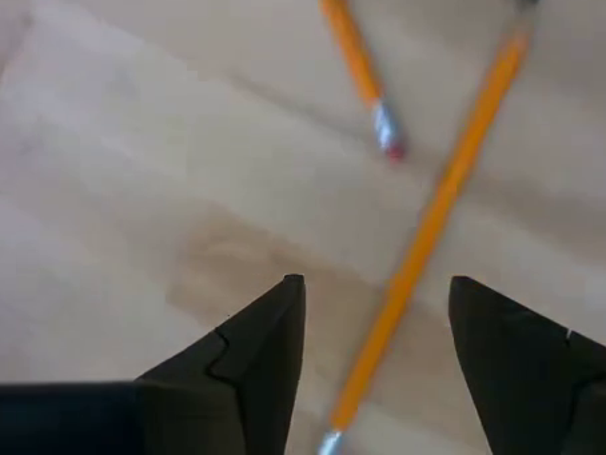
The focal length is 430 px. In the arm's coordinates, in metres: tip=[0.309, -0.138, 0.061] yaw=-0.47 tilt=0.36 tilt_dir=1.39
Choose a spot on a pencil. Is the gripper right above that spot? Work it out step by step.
Pencil: pixel (423, 239)
Spot straight below the gripper: (382, 267)
Gap right in the image ≈ 0.016 m
Gap up in the image ≈ 0.011 m
Image right, in the arm's axes = (cos(yaw), sin(yaw)) = (cos(-0.47), sin(-0.47)) = (0.892, -0.453)
Image up, in the arm's axes = (-sin(yaw), cos(yaw)) = (0.453, 0.892)
Move = gap right * image right + gap up * image up = 0.016 * (0.892, -0.453) + 0.011 * (0.453, 0.892) = (0.019, 0.003) m
Target = tip + move = (0.309, -0.138) + (0.019, 0.003) = (0.328, -0.135) m
Distance to move = sqrt(0.019^2 + 0.003^2) = 0.019 m
Lined up (within 0.02 m)? 0.019 < 0.02, so yes
